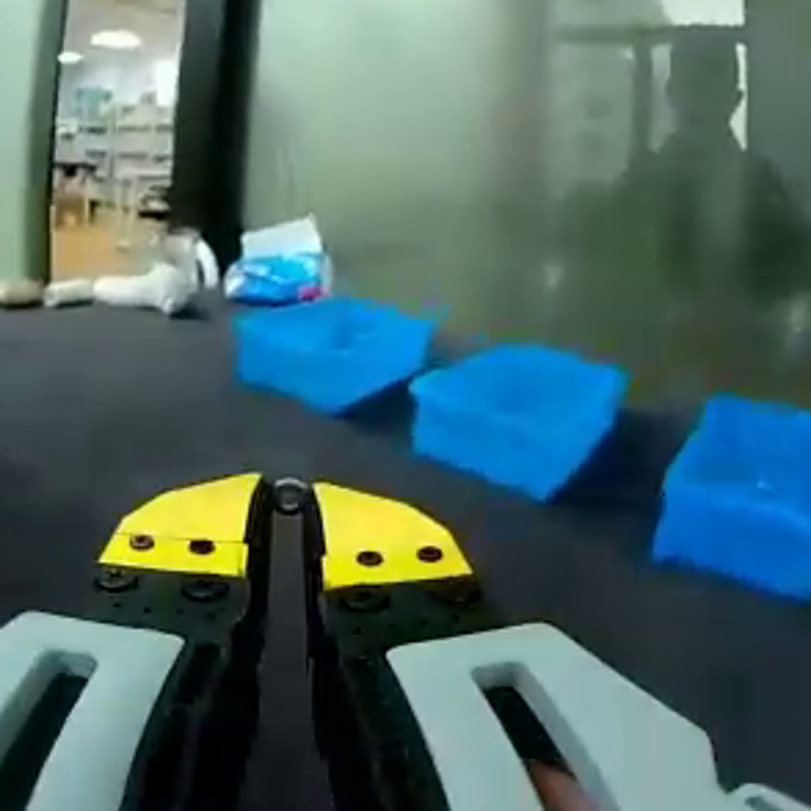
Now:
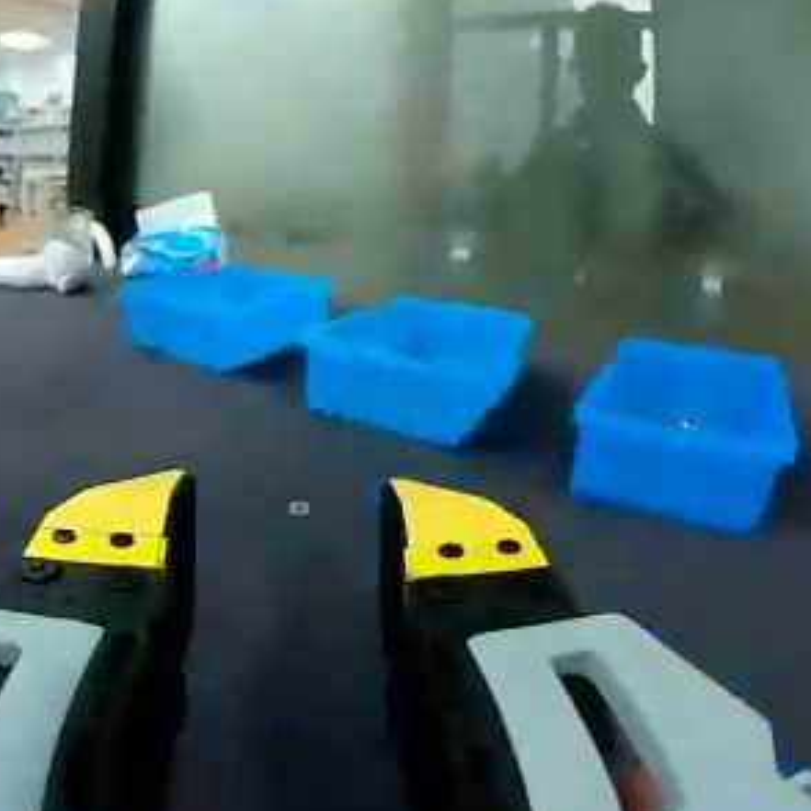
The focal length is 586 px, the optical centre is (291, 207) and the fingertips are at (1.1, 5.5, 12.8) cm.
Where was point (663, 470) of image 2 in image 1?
[736, 536]
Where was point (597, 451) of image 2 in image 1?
[679, 514]
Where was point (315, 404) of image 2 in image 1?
[420, 451]
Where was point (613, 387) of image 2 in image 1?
[701, 452]
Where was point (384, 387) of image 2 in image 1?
[486, 439]
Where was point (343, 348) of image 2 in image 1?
[448, 400]
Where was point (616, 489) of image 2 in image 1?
[692, 551]
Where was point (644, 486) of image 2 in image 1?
[717, 550]
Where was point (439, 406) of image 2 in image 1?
[535, 459]
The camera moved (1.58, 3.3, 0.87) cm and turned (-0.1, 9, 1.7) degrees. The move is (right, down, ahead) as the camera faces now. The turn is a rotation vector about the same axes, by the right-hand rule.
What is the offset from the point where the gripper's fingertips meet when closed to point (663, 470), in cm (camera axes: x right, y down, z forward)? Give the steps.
In image 1: (736, 536)
Lens distortion: too large to triangulate
Depth ≈ 22.2 cm
Right of the camera ≈ 18.1 cm
Down from the camera ≈ 12.8 cm
From the fingertips = (right, down, depth) − fingertips = (18.1, 12.8, 22.2) − (1.1, 5.5, 12.8) = (17.0, 7.3, 9.4) cm
Between the fingers? no
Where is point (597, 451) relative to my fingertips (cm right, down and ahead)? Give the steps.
In image 1: (679, 514)
Lens distortion: too large to triangulate
Depth ≈ 24.5 cm
Right of the camera ≈ 15.2 cm
Down from the camera ≈ 12.1 cm
From the fingertips = (right, down, depth) − fingertips = (15.2, 12.1, 24.5) − (1.1, 5.5, 12.8) = (14.1, 6.6, 11.7) cm
Between the fingers? no
